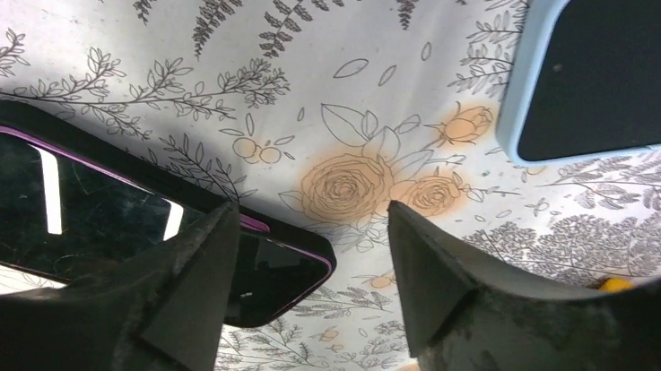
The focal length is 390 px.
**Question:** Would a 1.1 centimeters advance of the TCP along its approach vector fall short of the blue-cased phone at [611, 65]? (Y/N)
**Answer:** Y.

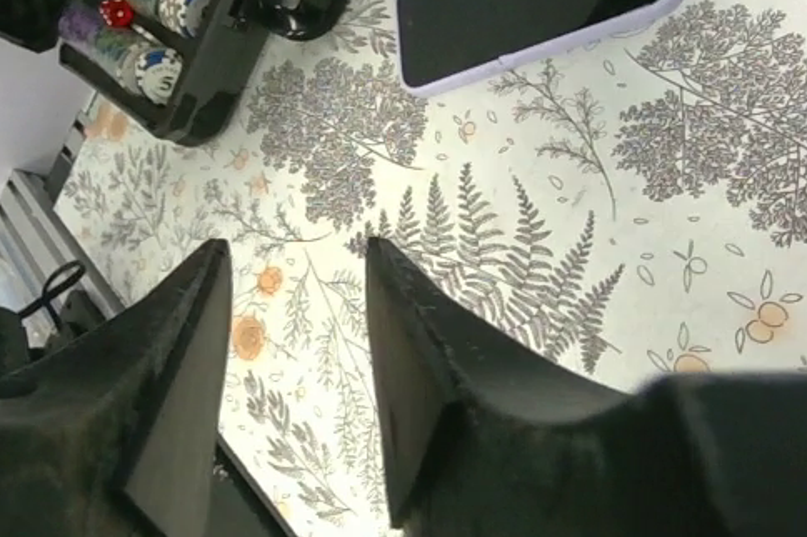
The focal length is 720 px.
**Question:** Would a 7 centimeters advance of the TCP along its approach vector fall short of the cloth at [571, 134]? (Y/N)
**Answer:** Y.

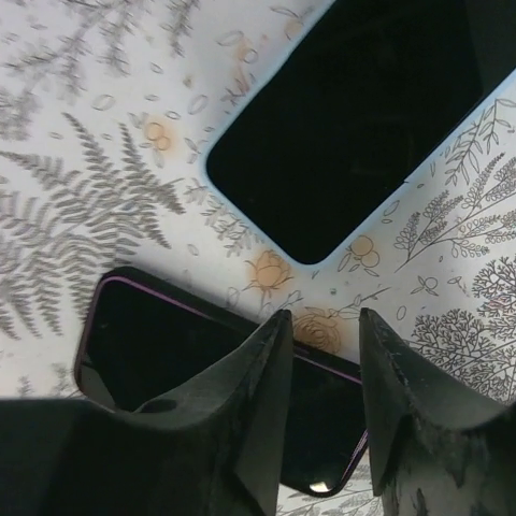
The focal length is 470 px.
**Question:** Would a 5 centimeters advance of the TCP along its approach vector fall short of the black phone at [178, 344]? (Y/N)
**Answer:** N.

